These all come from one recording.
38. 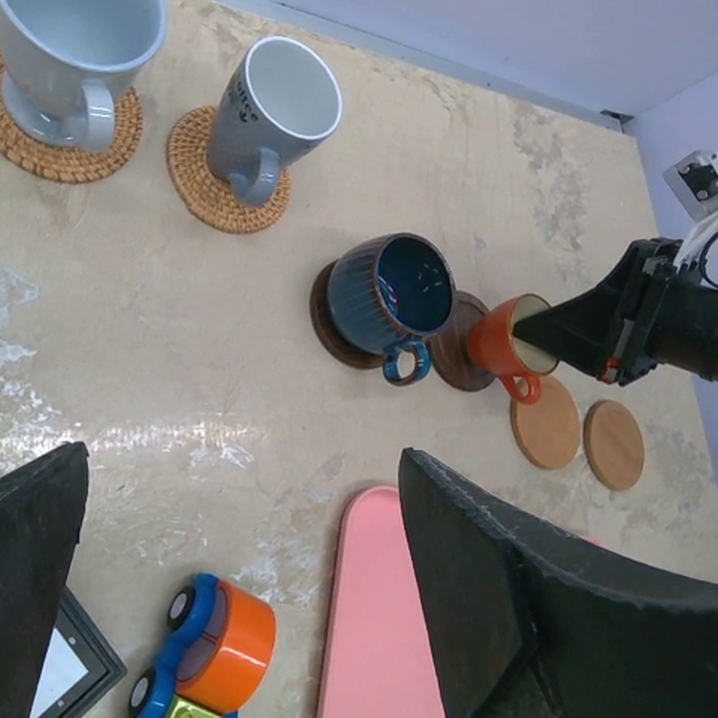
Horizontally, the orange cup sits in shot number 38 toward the right.
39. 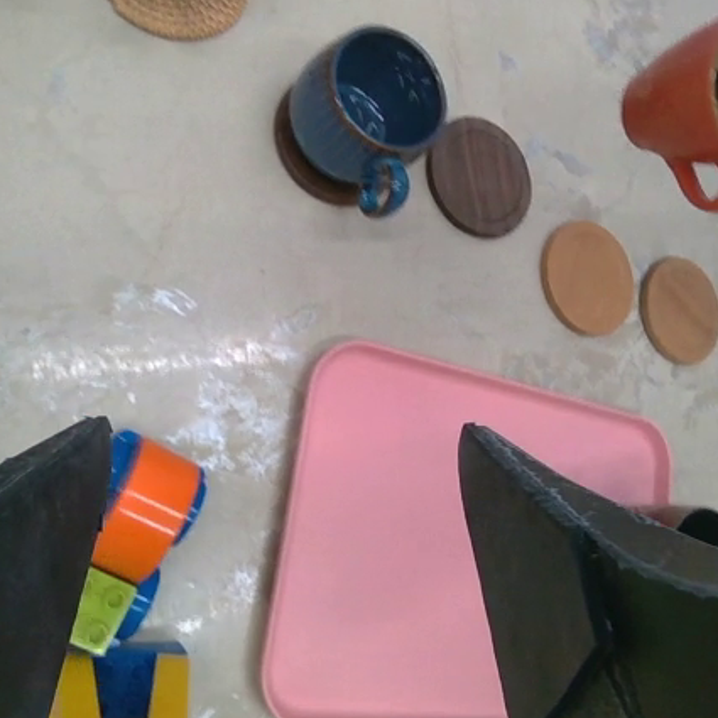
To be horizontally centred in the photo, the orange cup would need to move right.
